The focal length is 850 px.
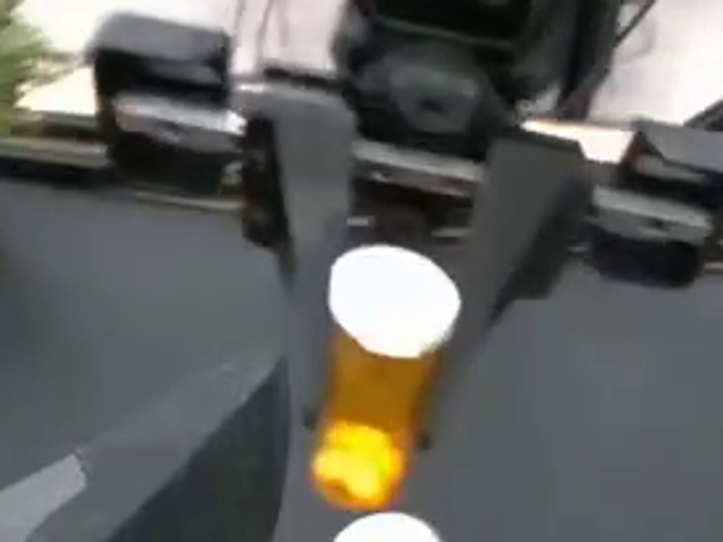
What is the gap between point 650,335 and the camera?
0.563m

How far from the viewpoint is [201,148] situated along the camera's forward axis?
0.830 feet

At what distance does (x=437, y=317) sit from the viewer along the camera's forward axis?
18.2cm

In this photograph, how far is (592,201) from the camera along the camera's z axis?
243mm

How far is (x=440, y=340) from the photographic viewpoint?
184mm

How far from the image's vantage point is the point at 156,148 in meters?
0.255

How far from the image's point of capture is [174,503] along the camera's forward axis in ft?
0.242

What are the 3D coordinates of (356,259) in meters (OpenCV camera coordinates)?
(-0.001, -0.003, 0.192)

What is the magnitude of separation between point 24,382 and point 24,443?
0.154ft

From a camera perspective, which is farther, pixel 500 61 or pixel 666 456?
pixel 666 456

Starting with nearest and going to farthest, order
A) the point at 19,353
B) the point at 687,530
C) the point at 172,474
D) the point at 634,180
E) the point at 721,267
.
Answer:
the point at 172,474 < the point at 634,180 < the point at 687,530 < the point at 19,353 < the point at 721,267

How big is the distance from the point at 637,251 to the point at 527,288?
1.83 inches

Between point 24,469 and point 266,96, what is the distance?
33.3 cm

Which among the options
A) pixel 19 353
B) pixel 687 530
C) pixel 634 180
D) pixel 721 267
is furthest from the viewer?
pixel 721 267

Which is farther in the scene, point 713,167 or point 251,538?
point 713,167

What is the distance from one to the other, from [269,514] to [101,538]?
36mm

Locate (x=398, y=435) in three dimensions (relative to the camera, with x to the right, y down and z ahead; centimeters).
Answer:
(0.9, 3.8, 19.9)

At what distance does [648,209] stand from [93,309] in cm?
42.0

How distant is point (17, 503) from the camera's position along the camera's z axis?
69 millimetres

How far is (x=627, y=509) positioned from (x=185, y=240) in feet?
1.167

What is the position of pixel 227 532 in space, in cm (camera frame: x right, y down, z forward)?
(-1.3, 2.5, 8.5)

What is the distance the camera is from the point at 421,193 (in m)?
0.253

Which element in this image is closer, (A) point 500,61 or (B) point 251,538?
(B) point 251,538
